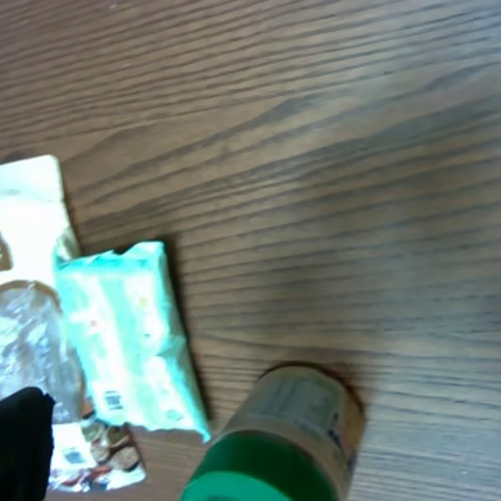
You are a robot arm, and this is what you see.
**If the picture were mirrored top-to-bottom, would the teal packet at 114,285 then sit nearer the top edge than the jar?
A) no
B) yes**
A

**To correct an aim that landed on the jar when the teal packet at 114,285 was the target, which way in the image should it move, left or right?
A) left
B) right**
A

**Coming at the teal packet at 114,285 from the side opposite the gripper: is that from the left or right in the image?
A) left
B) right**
A

